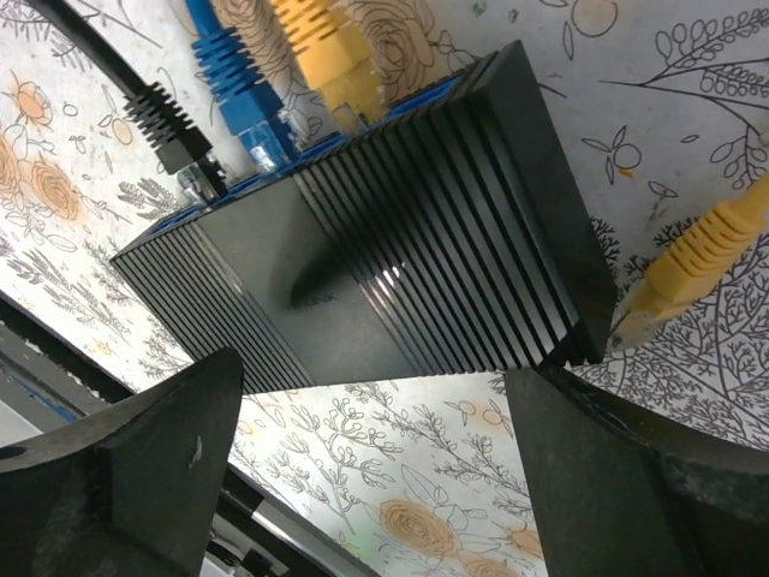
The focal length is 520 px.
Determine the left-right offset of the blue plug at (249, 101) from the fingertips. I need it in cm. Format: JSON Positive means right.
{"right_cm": -2.9}

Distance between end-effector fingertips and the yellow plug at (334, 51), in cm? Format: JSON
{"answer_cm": 8.1}

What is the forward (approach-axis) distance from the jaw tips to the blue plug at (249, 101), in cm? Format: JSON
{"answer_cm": 3.2}

